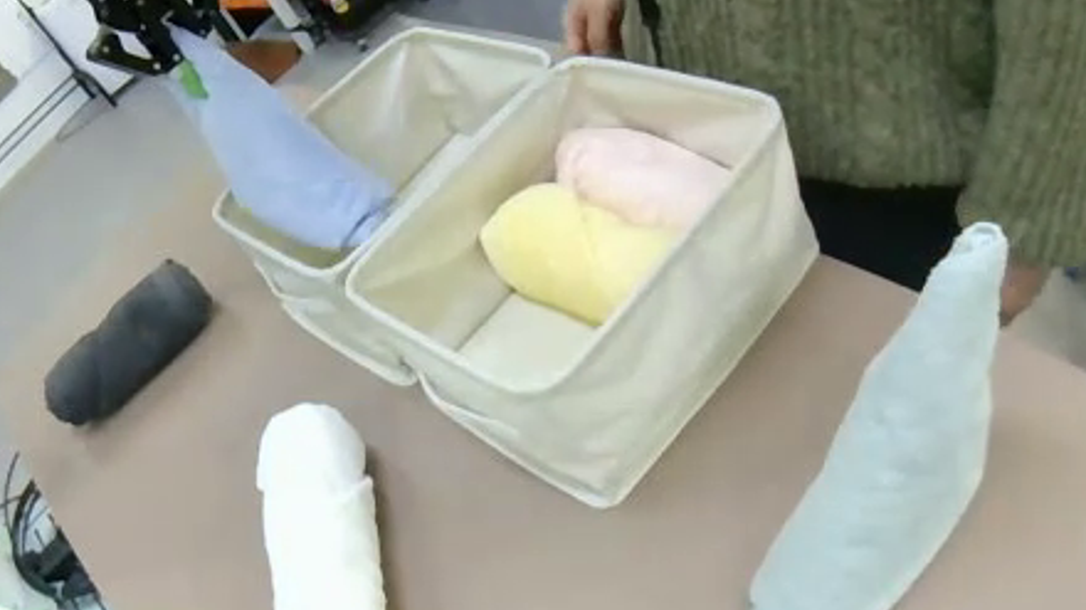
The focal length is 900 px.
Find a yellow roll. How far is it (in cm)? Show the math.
Location: (566, 255)
Edges: (550, 308), (591, 202)
Size in the image = sqrt((591 - 550)^2 + (308 - 202)^2) = 114 px
Actual size: about 9.2 cm
Depth = focal length * actual size / size in the image = 900 * 9.2 / 114 = 72.6 cm
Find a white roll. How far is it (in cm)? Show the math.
Location: (319, 509)
Edges: (267, 549), (378, 541)
Size in the image = sqrt((378 - 267)^2 + (549 - 541)^2) = 111 px
Actual size: about 8.0 cm
Depth = focal length * actual size / size in the image = 900 * 8.0 / 111 = 64.9 cm
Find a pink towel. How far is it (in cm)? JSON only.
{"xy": [650, 181], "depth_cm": 65.9}
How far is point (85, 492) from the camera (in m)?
0.878
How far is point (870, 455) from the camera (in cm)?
43.2
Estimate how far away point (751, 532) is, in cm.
55.7
